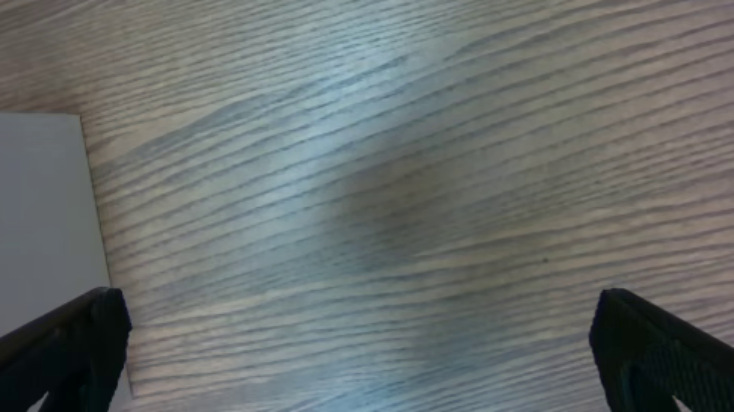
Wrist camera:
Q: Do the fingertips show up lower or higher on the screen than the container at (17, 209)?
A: Lower.
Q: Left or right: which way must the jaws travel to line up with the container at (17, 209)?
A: Left.
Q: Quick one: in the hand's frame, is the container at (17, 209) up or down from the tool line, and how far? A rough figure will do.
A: 6 cm down.
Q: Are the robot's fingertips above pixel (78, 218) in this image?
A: No.
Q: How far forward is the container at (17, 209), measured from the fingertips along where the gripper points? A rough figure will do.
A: 13 cm.
